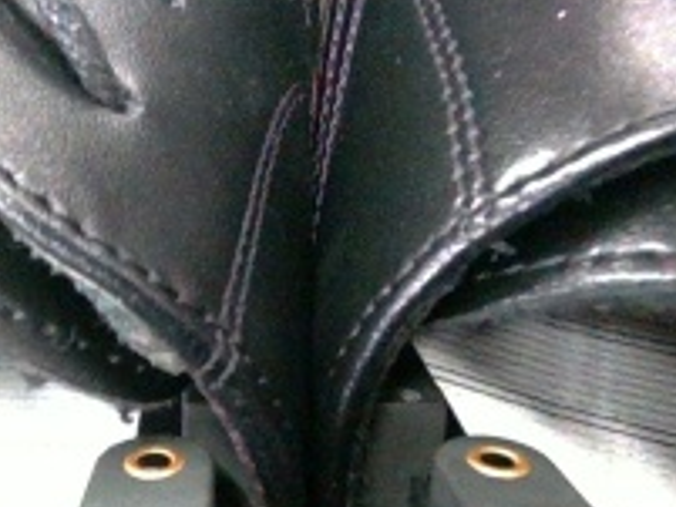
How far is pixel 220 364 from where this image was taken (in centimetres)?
7.2

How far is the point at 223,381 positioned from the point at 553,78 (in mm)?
43

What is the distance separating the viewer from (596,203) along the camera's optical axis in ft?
0.234

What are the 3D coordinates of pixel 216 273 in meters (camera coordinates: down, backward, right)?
(0.002, -0.077, -0.013)

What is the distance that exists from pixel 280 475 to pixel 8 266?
3.5 cm

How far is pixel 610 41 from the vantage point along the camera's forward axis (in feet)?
0.236

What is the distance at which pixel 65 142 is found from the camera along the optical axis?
69 mm

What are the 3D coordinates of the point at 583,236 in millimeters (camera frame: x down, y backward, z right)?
(-1, -70, 21)

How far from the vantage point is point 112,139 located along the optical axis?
74 millimetres

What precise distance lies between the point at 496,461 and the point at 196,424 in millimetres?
32

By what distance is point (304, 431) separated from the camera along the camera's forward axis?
0.266 feet

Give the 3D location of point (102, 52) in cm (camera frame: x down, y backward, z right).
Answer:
(-2.1, -7.6, -2.5)

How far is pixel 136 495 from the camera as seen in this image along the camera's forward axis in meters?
0.065

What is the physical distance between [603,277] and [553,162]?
0.011 metres

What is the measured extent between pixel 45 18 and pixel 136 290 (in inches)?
1.18

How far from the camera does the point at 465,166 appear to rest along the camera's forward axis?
7.4 cm

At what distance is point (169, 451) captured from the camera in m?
0.072
